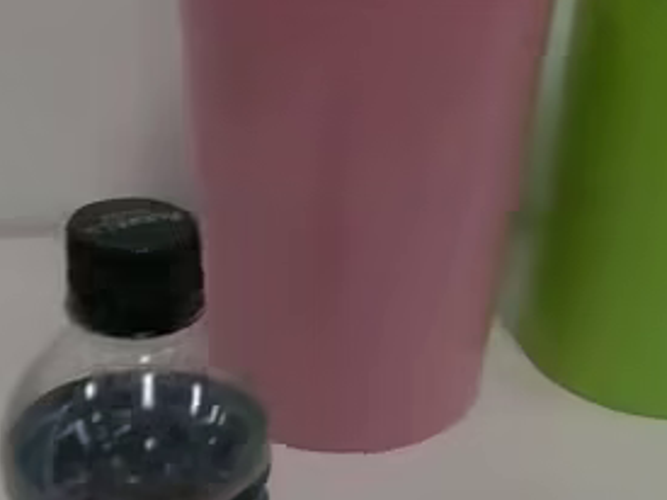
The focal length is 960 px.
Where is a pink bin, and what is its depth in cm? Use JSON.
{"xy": [360, 120], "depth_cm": 35.7}
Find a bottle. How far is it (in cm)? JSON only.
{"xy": [122, 472], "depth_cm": 22.4}
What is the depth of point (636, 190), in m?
0.45
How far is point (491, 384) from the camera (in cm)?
51.9
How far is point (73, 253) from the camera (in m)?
0.21
